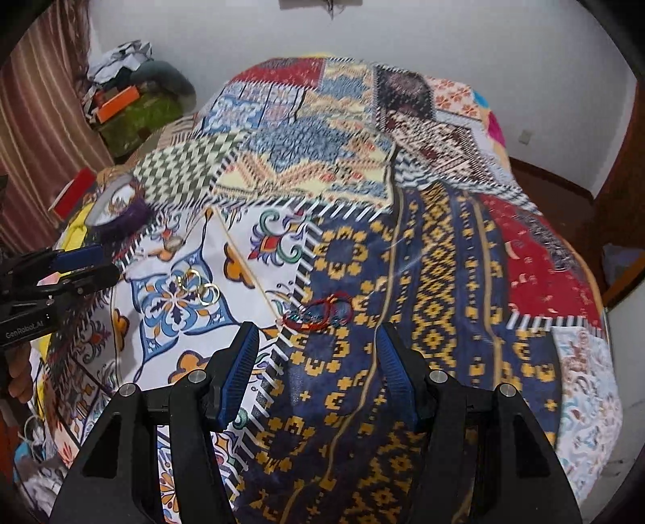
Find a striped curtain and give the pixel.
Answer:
[44,121]

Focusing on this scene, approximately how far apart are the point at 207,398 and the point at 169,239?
21.1 cm

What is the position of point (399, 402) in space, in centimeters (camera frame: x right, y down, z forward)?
(3.1, 4.9, 7.7)

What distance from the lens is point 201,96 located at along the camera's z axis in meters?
1.240

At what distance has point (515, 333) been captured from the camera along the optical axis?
3.97 inches

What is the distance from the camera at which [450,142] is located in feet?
1.332

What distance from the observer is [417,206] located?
0.624 ft

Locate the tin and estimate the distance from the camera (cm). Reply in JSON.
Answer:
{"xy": [121, 205], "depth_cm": 23.4}

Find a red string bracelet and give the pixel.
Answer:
[319, 312]

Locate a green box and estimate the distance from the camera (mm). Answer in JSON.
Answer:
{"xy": [137, 113], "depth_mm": 961}

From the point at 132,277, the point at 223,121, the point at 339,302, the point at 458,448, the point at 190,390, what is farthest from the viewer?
the point at 223,121

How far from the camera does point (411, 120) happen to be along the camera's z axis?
43.7cm

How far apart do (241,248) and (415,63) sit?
4.448 ft

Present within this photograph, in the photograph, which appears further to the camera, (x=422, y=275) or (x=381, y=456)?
(x=422, y=275)

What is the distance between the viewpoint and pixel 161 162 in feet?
0.964

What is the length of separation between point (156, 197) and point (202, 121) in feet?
0.988

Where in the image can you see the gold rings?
(200, 288)

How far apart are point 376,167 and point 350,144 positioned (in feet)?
0.200

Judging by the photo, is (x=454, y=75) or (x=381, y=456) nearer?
(x=381, y=456)

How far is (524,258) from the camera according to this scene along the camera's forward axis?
0.127 m

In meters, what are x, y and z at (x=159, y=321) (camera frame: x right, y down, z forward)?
(-0.125, 0.044, 0.171)

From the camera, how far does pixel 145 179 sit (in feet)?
0.948
